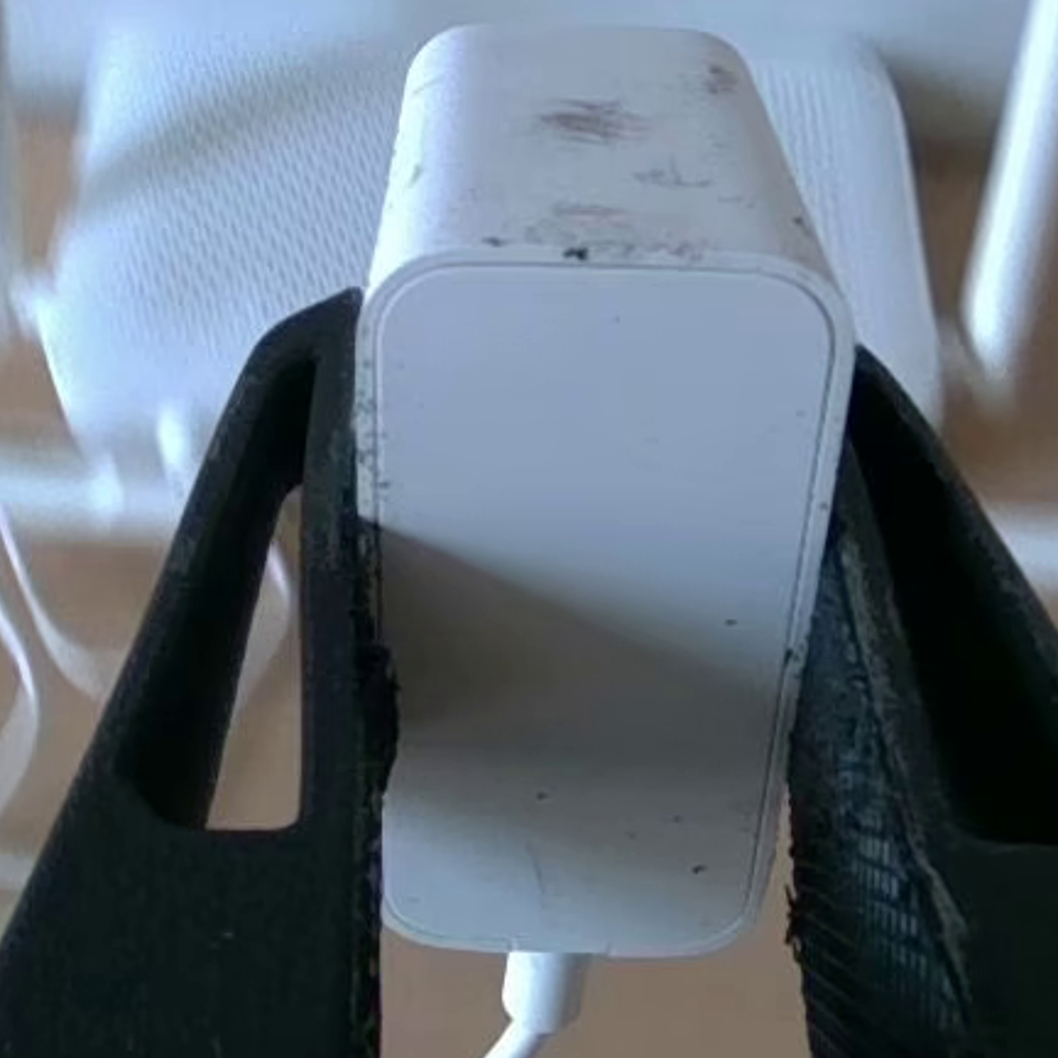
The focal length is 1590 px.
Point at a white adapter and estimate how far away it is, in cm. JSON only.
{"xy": [603, 322], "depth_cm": 9.7}
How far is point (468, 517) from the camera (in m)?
0.104
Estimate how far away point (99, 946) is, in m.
0.076
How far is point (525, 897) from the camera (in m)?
0.120
